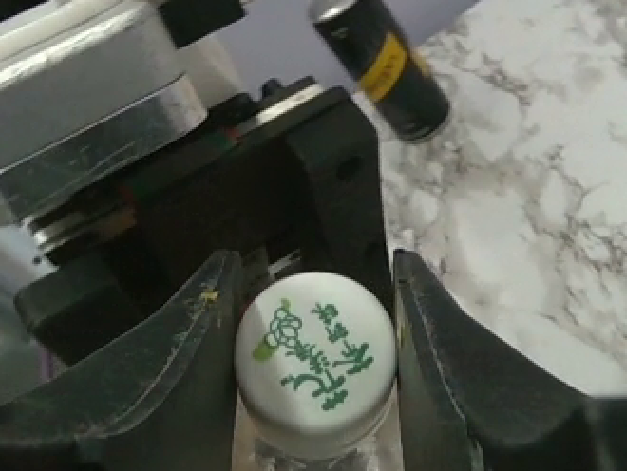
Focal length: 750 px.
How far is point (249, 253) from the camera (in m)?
0.207
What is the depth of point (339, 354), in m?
0.120
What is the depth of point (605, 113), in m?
0.542
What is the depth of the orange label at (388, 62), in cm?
60.2
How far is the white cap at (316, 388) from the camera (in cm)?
12.2
